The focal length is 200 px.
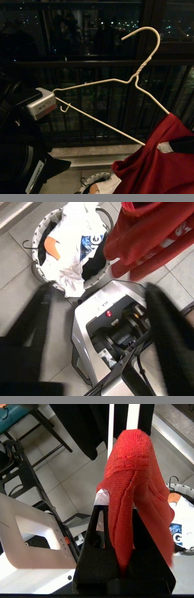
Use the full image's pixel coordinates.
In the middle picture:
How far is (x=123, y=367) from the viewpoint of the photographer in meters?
0.41

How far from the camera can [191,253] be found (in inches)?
52.17

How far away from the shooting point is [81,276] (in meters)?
0.90

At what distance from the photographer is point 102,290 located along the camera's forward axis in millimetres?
1001

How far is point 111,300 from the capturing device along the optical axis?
100.9cm

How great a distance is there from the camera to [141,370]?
1.363ft

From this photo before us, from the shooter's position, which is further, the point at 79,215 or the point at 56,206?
the point at 56,206

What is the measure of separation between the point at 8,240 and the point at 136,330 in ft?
2.90

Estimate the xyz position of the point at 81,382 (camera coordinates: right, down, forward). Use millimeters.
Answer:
(-96, 495, 1207)

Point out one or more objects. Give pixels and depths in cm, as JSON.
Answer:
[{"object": "white T-shirt", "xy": [74, 240], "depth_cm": 89.2}, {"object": "patterned-rim laundry basket", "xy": [38, 237], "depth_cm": 88.9}]

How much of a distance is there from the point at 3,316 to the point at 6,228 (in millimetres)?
510

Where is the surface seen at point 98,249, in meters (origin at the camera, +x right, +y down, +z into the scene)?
(0.005, -0.225, 0.935)

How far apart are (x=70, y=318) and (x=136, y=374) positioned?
82.7 cm

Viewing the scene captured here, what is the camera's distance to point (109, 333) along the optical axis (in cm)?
103.9

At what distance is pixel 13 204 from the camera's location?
1013 millimetres

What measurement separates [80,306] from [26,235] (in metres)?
0.57
